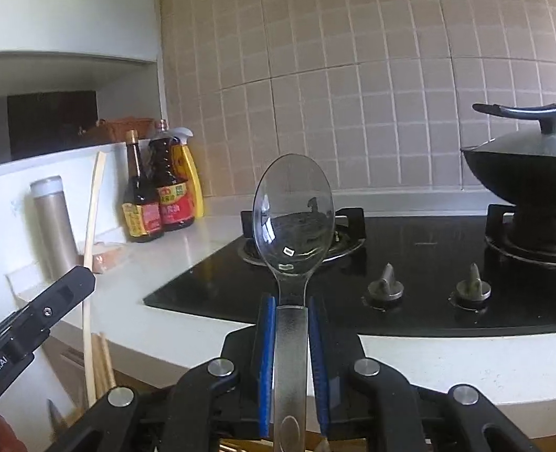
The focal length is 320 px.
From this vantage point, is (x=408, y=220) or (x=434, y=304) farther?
(x=408, y=220)

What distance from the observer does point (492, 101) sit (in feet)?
1.91

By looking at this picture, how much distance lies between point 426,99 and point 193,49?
0.67 m

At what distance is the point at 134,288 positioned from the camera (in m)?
0.48

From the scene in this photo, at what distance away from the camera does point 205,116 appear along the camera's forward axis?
88.3cm

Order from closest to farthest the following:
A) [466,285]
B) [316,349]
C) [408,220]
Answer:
[316,349] → [466,285] → [408,220]

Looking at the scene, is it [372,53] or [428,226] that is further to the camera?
[372,53]

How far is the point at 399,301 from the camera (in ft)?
1.10

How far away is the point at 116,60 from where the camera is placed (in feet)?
2.46

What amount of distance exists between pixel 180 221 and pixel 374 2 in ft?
2.44

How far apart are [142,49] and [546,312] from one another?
1086 millimetres

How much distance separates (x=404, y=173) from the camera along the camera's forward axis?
719 mm

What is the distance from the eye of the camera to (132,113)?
94.9cm

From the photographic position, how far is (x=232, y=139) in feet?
2.85

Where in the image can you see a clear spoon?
(292, 223)

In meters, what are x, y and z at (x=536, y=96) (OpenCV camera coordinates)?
(0.598, -0.305, 0.528)

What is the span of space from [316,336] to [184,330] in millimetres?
288

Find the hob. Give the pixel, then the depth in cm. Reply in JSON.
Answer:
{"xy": [451, 265], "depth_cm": 39.4}

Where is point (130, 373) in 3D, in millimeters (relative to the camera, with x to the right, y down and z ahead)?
(-178, 175, 329)
